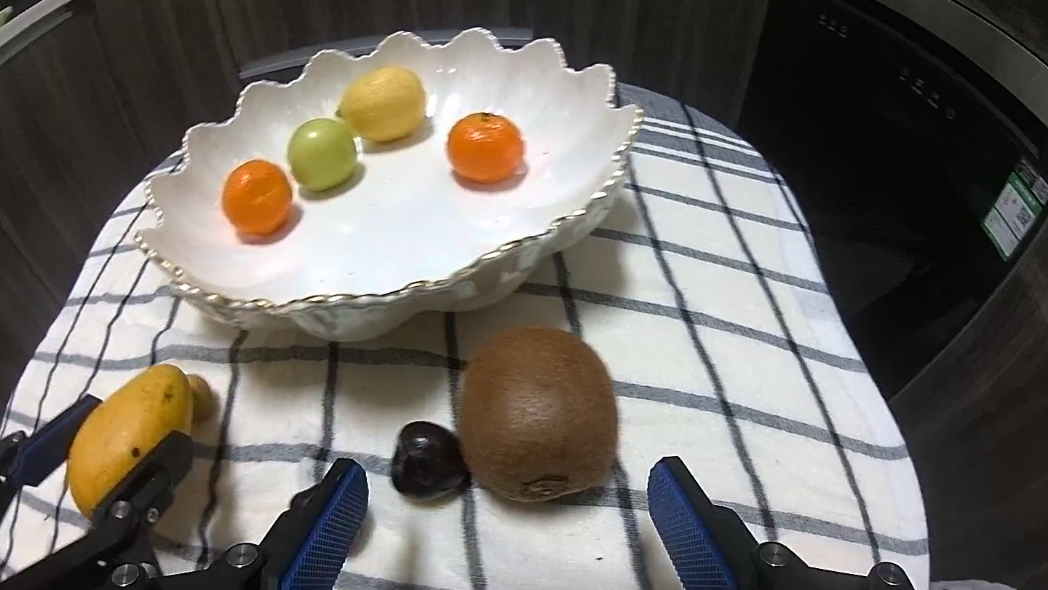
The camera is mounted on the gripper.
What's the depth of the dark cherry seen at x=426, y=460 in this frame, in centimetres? 15.2 centimetres.
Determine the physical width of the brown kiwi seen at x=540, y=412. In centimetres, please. 5.4 centimetres.
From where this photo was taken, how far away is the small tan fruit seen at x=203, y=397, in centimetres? 17.8 centimetres.
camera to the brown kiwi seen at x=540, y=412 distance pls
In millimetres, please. 136 millimetres.
